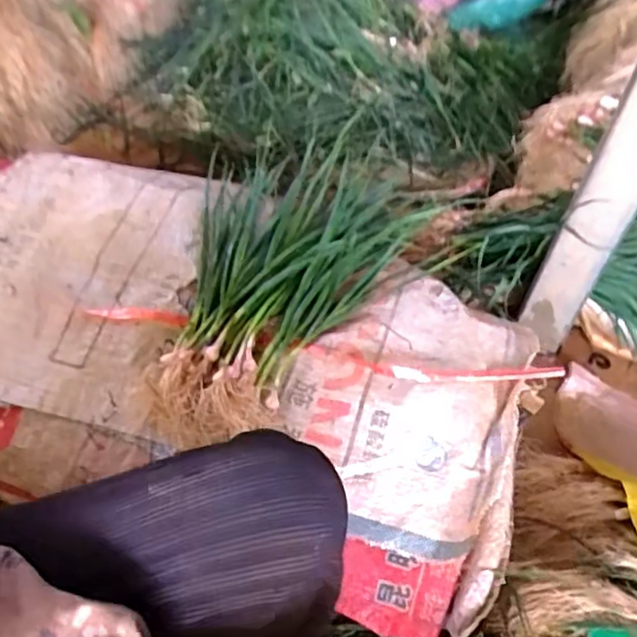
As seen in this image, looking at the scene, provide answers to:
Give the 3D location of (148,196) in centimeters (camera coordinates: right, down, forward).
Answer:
(-24.9, -17.8, 90.9)

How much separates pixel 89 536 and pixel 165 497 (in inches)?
1.80

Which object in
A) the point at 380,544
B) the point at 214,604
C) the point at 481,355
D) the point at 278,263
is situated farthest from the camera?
the point at 278,263

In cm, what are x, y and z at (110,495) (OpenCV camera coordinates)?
(-11.6, 9.9, 34.0)

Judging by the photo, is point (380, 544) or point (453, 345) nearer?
point (380, 544)

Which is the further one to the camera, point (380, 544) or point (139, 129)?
point (139, 129)

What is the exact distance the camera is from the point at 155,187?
92.0cm

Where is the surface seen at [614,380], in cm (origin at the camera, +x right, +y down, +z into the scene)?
(51.1, 10.8, 109.3)

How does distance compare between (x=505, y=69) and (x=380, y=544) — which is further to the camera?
(x=505, y=69)

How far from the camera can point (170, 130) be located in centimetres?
154.4

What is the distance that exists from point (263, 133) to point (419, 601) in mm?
1090

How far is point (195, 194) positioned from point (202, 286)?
194mm

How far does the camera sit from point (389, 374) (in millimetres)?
729

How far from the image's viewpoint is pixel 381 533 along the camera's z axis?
65.4 cm

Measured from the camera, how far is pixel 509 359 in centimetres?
74.6

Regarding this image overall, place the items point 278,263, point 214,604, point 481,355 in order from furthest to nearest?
point 278,263
point 481,355
point 214,604

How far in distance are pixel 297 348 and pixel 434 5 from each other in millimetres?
1212

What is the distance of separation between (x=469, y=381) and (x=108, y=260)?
51.6cm

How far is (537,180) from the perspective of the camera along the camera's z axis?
1.163 meters

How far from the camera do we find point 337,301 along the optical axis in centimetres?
81.0

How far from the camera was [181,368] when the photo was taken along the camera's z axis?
727 millimetres

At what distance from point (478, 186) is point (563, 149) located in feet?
0.885

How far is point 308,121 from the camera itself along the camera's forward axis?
147.5 cm
